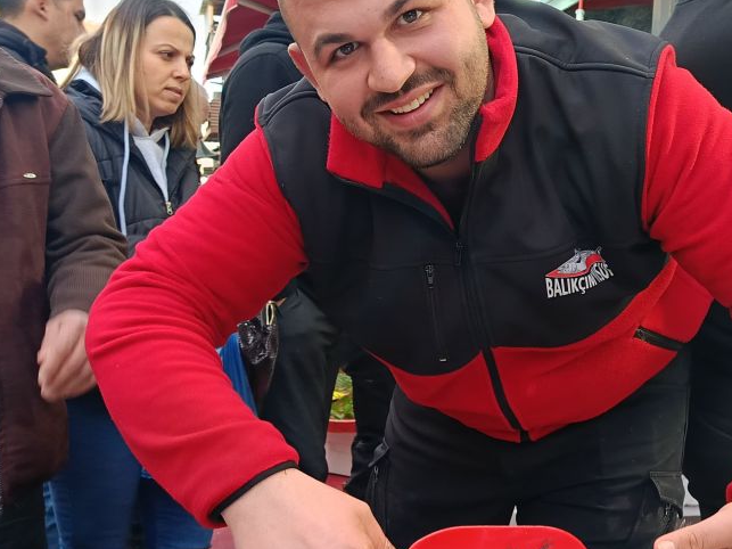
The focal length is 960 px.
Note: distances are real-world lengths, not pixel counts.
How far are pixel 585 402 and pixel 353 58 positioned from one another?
1010 millimetres

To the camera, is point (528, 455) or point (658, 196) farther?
point (528, 455)

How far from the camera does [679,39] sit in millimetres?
2577

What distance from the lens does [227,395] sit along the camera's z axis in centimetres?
179

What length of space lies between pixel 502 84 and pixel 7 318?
1.64 metres

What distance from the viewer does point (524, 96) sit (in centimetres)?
204

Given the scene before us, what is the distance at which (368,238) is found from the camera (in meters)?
2.14

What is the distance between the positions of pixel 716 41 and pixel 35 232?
2.00 meters

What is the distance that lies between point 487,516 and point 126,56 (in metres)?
2.33

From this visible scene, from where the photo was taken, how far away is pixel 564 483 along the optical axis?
242 centimetres

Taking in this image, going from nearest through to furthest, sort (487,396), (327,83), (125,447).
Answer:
(327,83), (487,396), (125,447)

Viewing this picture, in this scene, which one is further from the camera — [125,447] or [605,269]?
[125,447]

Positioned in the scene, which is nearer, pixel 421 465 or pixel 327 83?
pixel 327 83

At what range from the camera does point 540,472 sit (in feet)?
7.97

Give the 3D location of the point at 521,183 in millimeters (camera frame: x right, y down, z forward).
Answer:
(331, -191, 2015)

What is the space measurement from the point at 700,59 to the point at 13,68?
2.04 meters

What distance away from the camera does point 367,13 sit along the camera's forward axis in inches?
70.2

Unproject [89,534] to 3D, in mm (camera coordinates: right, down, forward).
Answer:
(-972, 922, 3442)

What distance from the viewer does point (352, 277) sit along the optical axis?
2.21 m

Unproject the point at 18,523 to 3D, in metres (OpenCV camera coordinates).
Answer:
(-1.03, 0.74, 2.91)

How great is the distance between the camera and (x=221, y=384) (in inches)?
71.3

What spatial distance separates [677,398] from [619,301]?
1.61ft

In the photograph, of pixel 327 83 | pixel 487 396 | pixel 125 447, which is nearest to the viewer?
pixel 327 83
